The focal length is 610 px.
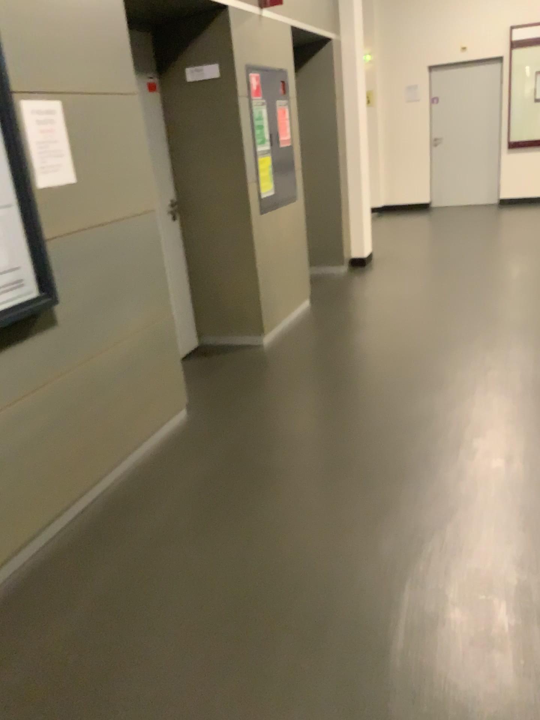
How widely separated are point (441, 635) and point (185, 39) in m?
3.42

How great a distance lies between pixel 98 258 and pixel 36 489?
37.6 inches

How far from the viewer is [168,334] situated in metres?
3.03

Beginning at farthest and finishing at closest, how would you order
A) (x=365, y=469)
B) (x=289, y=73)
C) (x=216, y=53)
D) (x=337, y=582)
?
(x=289, y=73) > (x=216, y=53) > (x=365, y=469) > (x=337, y=582)

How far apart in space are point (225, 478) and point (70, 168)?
141 centimetres

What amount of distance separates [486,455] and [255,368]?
1629 mm

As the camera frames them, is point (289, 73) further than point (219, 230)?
Yes

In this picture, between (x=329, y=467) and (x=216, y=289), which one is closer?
(x=329, y=467)

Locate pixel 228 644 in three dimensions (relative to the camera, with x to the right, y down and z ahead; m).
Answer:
(-0.12, 0.85, 1.76)

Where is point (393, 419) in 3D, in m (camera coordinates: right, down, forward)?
(0.61, 0.33, 2.97)

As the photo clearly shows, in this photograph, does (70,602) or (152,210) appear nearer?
(70,602)

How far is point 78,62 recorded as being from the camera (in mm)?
2348

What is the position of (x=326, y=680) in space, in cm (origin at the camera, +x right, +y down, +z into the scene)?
(15, 87, 161)

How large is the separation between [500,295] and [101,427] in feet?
11.0

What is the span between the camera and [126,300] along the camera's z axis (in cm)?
273

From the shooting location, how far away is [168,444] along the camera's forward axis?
297 cm

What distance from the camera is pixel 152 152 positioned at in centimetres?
325

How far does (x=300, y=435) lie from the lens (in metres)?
2.93

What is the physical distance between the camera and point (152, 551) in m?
2.20

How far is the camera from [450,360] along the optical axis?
11.8 feet

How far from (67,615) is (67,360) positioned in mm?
931

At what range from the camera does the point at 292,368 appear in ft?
12.3

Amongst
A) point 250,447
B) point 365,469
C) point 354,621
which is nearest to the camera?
point 354,621
